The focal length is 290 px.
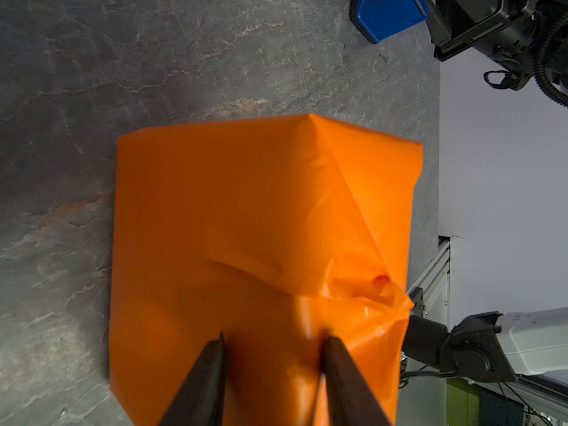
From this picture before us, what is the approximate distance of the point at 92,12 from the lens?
0.467ft

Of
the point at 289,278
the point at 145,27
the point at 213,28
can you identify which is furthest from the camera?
the point at 213,28

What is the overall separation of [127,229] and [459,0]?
361 mm

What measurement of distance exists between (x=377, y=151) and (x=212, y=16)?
166 millimetres

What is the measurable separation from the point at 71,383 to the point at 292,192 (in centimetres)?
16.6

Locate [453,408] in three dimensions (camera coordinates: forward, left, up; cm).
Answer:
(84.1, -44.2, -47.5)

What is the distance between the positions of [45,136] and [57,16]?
0.055m

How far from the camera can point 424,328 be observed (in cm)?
47.8

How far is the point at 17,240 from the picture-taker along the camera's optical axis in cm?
13.2

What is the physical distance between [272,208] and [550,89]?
42.8cm

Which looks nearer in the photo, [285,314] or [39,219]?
[285,314]

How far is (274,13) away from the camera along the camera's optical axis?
23.9 centimetres

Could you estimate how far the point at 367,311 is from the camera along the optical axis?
0.098 m

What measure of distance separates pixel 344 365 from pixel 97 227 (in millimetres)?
147

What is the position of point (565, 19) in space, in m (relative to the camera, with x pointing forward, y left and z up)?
(0.319, -0.299, 0.193)

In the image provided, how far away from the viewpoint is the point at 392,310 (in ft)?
0.346

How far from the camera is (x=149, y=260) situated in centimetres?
12.8

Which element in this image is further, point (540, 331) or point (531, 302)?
point (531, 302)

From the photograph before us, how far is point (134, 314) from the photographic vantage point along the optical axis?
0.139 metres

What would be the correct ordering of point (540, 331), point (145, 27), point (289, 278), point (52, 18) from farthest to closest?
1. point (540, 331)
2. point (145, 27)
3. point (52, 18)
4. point (289, 278)

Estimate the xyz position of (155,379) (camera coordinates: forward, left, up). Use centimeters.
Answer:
(12.7, 5.5, -6.6)

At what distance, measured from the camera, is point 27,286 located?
13.8 centimetres

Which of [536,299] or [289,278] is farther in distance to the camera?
[536,299]
